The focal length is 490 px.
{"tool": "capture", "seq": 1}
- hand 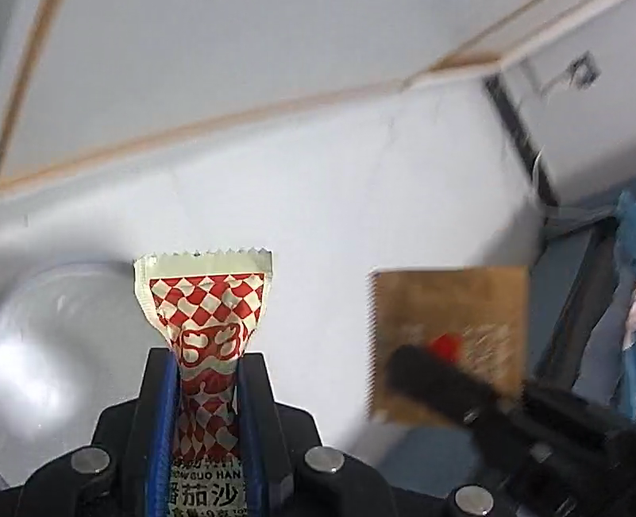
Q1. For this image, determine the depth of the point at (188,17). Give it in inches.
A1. The depth is 11.2 inches.

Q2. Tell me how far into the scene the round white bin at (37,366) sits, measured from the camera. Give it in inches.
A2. Roughly 13.7 inches.

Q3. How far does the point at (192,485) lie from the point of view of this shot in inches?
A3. It's about 4.2 inches away.

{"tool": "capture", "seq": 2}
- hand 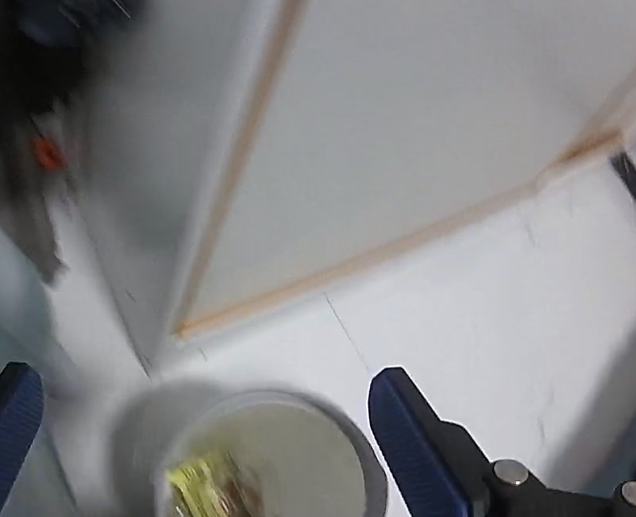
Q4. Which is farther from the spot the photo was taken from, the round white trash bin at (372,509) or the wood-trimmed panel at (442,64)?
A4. Looks like the round white trash bin.

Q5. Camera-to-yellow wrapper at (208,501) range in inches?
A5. I'd estimate 21.1 inches.

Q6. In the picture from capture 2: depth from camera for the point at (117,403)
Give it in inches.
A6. It's 22.6 inches away.

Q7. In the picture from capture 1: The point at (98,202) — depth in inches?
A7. Close to 22.2 inches.

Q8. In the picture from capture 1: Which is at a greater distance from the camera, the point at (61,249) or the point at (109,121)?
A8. It would be the point at (61,249).

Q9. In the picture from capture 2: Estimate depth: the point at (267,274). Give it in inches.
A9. 20.1 inches from the camera.

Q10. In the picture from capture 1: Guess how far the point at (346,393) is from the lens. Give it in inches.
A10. Around 29.4 inches.

